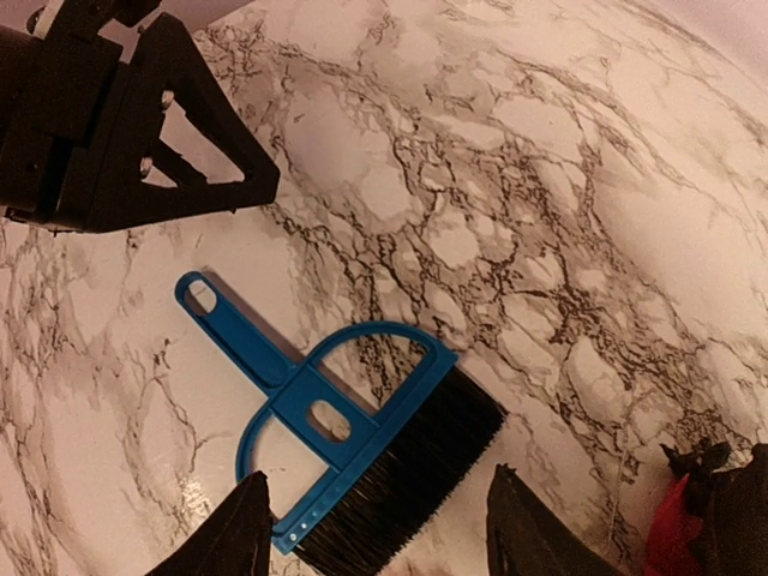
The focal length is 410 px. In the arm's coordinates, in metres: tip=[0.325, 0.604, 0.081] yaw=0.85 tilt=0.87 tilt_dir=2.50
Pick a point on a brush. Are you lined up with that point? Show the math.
Brush: pixel (348, 432)
Where the gripper would land if lowered vertically: (392, 480)
Gap right in the image ≈ -0.019 m
Gap up in the image ≈ 0.020 m
Image right, in the arm's axes = (cos(yaw), sin(yaw)) = (cos(0.85), sin(0.85)) = (0.660, 0.751)
Image up, in the arm's axes = (-sin(yaw), cos(yaw)) = (-0.751, 0.660)
Move = gap right · image right + gap up · image up = -0.019 · (0.660, 0.751) + 0.020 · (-0.751, 0.660) = (-0.028, -0.001) m
Target = tip + move = (0.325, 0.604) + (-0.028, -0.001) = (0.297, 0.603) m
Distance to move = √((-0.028)² + (-0.001)²) = 0.028 m
Lined up (within 0.02 m)? 0.028 ≥ 0.02, so no
